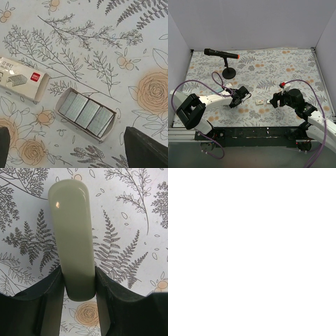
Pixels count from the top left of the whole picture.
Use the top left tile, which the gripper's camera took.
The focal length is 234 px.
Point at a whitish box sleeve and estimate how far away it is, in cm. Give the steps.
Pixel: (21, 78)
Opposite edges: (14, 91), (25, 66)
Size in pixels = sqrt((25 - 14)^2 + (91 - 66)^2) = 27 px
Actual size ≈ 2.8 cm
Depth = focal length * actual size / size in pixels = 234 * 2.8 / 27 = 24.3 cm
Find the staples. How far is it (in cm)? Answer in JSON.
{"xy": [86, 114], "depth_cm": 22.7}
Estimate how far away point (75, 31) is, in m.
0.257
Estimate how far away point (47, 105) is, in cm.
25.0
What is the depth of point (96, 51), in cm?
24.7
